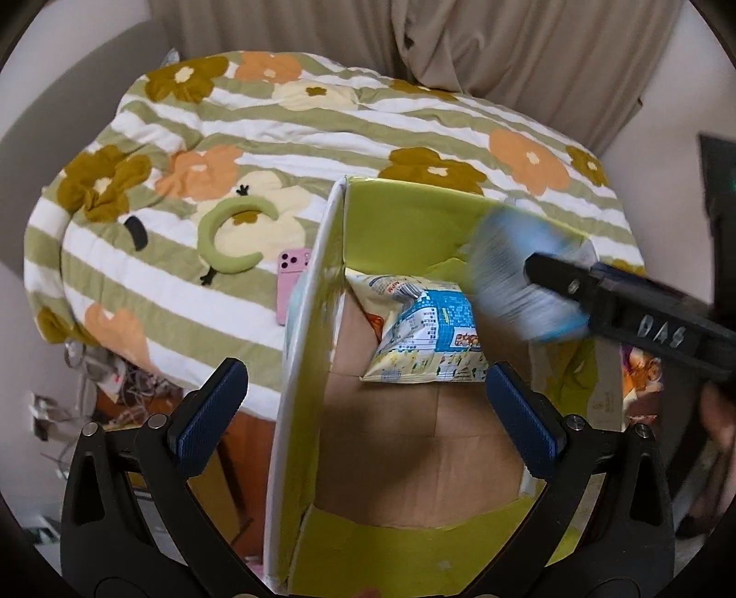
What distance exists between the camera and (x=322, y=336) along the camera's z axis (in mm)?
204

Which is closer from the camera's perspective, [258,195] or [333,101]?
[258,195]

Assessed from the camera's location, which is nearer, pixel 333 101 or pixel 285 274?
pixel 285 274

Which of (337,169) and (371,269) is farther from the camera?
(337,169)

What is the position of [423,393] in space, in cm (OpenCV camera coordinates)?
(5.5, 10.7, 25.8)

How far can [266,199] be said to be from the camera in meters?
0.58

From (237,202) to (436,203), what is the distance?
0.51 metres

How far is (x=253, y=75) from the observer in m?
0.72

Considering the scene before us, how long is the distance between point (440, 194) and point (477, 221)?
47 mm

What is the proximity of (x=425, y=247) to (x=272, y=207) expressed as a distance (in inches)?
17.01

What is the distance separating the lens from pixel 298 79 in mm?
777

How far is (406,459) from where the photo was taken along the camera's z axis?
22.8 centimetres

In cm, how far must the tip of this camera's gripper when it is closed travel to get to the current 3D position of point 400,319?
9.6

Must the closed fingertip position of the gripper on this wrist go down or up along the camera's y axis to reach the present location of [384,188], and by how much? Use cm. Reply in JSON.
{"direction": "up", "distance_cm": 10.7}

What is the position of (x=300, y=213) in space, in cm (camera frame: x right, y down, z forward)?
(-14.1, -14.9, 58.1)

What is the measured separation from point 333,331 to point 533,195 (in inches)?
28.77

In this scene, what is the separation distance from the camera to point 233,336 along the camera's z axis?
471 millimetres

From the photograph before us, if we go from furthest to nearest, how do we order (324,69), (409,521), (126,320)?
(324,69), (126,320), (409,521)

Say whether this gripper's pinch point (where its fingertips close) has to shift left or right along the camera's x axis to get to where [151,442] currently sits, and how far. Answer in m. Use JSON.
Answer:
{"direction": "left", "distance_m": 0.060}

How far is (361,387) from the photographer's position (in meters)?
0.26

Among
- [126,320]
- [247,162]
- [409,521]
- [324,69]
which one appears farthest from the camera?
[324,69]

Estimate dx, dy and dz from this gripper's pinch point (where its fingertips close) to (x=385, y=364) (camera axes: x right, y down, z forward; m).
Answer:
(0.013, 0.022, 0.061)

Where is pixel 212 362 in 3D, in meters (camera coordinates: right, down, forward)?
(-0.286, 0.147, 0.454)

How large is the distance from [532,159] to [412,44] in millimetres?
570

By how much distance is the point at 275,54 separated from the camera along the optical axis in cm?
74.3

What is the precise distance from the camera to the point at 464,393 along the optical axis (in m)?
0.26

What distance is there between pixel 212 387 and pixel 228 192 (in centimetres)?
62.5
